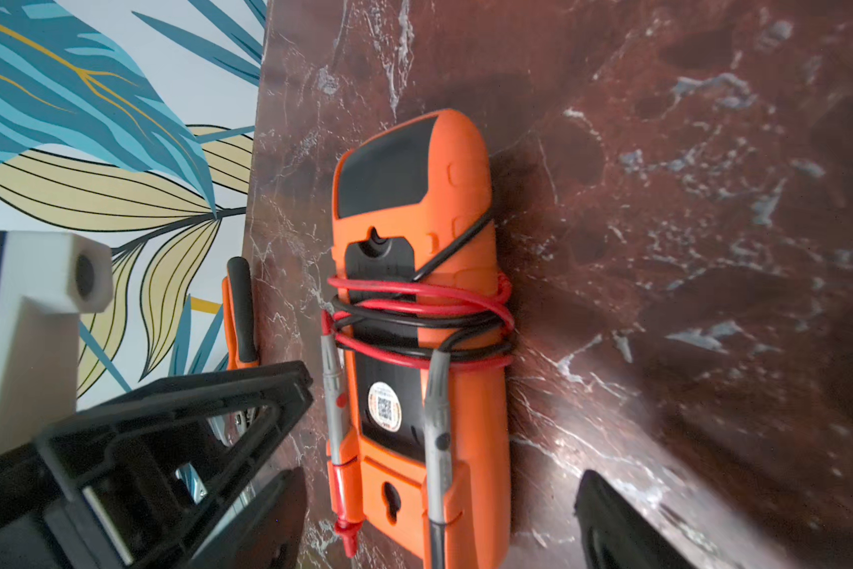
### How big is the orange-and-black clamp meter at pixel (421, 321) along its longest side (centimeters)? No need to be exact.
Approximately 16 cm.

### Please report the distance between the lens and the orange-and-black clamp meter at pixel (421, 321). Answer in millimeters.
It's 120 mm away.

